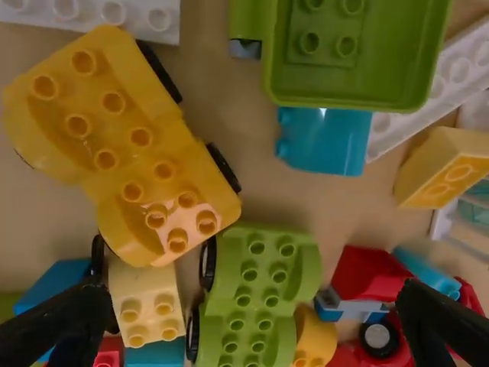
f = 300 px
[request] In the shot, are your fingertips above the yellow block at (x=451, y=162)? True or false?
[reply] False
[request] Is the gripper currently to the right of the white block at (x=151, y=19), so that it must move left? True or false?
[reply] True
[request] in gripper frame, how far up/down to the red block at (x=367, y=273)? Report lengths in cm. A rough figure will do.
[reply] 5 down
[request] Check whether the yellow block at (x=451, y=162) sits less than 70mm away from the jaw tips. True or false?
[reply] False
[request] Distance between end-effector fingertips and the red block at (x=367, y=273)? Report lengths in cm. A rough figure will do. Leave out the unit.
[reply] 10
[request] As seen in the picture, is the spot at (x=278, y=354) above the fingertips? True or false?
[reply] False
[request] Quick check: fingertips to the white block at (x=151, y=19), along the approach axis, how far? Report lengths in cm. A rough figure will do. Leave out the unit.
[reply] 6
